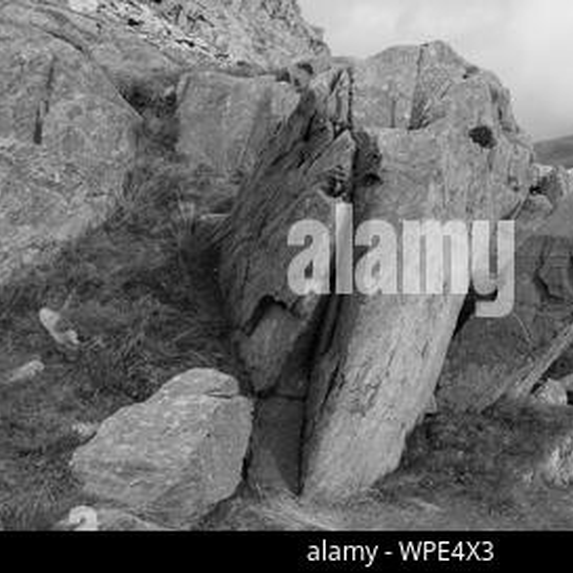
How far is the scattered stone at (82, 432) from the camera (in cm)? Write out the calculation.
Edge pixels: (69, 430), (96, 430)
Actual size ≈ 29.5 cm
Apparent size = 96 - 69 = 27 px
Focal length ≈ 870 px
Distance = focal length · actual size / apparent size = 870 · 29.5 / 27 = 950.6 cm
